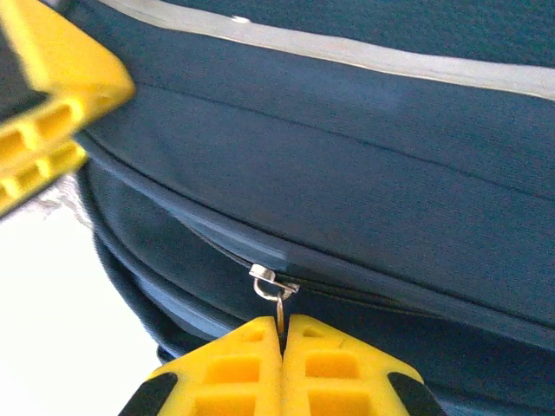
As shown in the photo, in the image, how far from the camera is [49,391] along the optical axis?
0.23 m

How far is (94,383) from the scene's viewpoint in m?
0.23

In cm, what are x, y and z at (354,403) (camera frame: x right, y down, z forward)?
(1.3, 3.5, 6.0)

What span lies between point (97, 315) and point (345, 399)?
22.5cm

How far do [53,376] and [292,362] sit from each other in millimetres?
246

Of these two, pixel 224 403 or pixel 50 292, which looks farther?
pixel 50 292

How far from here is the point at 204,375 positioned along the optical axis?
0.07 metres

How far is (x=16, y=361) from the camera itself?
0.788 ft

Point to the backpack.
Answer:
[347,173]

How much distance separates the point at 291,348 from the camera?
0.240 ft

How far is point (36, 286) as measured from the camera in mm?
244

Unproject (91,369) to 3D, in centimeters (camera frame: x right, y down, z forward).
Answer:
(-12.8, 11.0, 22.9)

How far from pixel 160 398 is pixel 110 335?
0.668 feet

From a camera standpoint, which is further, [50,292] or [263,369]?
[50,292]

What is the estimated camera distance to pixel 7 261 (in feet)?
0.82

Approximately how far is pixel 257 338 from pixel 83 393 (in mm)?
217

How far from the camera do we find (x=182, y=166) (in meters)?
0.10

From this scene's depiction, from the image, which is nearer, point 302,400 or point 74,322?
point 302,400
